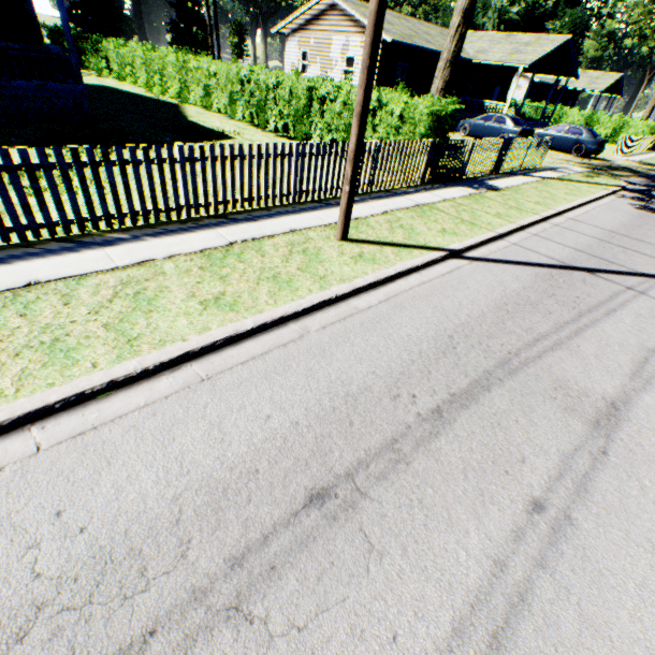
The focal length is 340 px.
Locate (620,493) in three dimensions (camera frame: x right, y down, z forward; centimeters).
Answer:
(251, 143, 297)

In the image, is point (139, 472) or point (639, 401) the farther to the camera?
point (639, 401)

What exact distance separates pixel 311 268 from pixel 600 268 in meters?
6.16

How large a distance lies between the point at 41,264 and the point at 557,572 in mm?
6344

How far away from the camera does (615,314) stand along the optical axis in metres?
5.64

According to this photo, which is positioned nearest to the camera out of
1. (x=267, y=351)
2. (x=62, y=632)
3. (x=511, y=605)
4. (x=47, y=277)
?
(x=62, y=632)

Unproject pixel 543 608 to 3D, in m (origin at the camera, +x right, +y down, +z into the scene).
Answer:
(1.39, 1.81, 2.22)

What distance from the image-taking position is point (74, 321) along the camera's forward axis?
12.1 feet

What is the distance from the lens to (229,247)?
5606 mm

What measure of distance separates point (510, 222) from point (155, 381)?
28.8 ft

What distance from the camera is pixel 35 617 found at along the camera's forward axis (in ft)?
6.14

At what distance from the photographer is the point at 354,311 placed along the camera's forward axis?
4.76 metres

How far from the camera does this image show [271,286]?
4801 mm

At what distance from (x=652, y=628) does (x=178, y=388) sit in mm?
3918

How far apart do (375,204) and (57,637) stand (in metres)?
8.59

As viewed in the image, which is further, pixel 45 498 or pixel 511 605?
pixel 45 498

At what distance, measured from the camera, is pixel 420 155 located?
33.5 feet

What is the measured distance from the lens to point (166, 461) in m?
2.70

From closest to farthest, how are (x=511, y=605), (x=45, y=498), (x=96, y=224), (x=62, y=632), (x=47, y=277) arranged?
(x=62, y=632)
(x=511, y=605)
(x=45, y=498)
(x=47, y=277)
(x=96, y=224)

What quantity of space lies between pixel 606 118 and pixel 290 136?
36.5 metres

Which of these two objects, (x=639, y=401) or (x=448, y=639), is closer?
(x=448, y=639)

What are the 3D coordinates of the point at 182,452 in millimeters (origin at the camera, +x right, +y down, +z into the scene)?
(-1186, 1020, 2769)

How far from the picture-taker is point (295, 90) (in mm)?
13258
